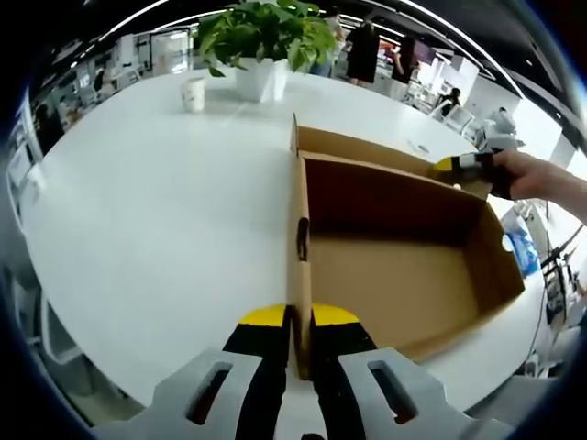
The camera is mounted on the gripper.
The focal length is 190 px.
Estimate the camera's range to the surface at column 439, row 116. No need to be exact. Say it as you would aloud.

Two hundred centimetres.

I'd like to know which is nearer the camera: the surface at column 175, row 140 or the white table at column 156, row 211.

The white table at column 156, row 211.

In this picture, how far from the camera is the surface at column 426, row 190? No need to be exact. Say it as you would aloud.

Seventeen centimetres.

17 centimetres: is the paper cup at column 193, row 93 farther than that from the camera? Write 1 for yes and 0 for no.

1

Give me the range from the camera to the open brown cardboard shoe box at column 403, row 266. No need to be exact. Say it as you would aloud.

Nineteen centimetres.

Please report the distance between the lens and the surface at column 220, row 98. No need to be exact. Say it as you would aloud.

Forty-five centimetres.

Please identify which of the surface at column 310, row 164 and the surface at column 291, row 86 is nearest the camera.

The surface at column 310, row 164.

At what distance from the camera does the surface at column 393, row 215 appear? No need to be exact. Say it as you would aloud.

Twenty centimetres.

